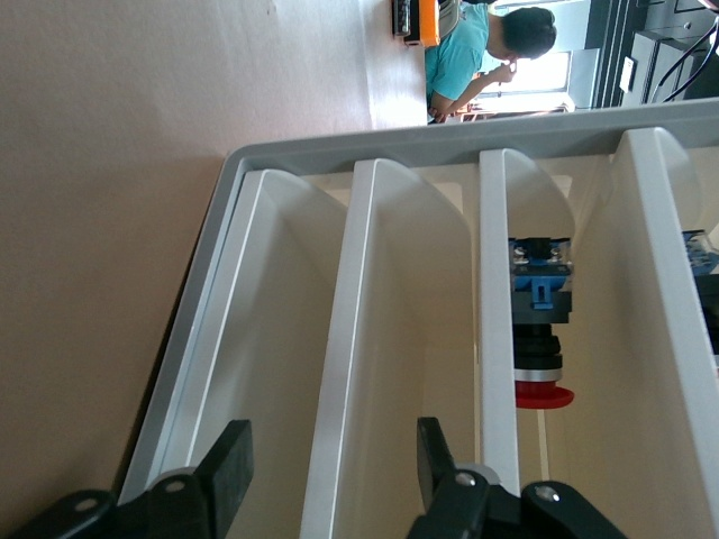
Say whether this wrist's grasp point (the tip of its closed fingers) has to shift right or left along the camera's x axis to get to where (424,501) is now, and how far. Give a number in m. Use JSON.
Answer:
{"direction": "right", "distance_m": 0.029}

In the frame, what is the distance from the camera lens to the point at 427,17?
876mm

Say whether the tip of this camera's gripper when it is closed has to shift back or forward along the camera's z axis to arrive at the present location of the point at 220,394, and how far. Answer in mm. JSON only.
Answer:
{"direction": "forward", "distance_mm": 37}

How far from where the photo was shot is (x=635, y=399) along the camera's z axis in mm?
181

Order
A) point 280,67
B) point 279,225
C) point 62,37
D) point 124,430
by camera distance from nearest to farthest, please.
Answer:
point 62,37, point 124,430, point 279,225, point 280,67

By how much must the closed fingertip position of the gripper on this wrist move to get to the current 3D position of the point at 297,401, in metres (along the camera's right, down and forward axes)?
(-0.030, 0.016, 0.103)

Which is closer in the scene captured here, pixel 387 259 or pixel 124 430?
pixel 124 430

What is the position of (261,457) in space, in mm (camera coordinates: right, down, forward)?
(-53, 95, 224)

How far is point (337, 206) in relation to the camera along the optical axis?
256mm

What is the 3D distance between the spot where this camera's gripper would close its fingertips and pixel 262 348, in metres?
0.085

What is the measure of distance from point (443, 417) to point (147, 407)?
220 mm

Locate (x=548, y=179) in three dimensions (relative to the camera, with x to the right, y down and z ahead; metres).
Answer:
(0.102, -0.052, 0.237)

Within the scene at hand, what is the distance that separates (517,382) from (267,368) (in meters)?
0.129

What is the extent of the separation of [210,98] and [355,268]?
0.132m

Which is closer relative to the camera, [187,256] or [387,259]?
[187,256]

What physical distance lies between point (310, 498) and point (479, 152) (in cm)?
18.2

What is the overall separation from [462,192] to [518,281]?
0.072 m

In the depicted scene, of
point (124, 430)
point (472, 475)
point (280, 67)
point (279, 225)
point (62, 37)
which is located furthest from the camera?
point (280, 67)

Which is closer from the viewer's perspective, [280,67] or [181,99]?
[181,99]

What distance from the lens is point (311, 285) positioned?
29.0cm

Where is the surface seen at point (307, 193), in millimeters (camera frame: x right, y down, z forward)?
(-32, -46, 249)

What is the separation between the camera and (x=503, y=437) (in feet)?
0.507

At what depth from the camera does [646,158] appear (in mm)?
192

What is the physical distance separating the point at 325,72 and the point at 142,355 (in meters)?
0.336

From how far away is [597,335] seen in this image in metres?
0.226

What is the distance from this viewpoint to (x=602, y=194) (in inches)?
9.00

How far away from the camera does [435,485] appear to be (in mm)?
118
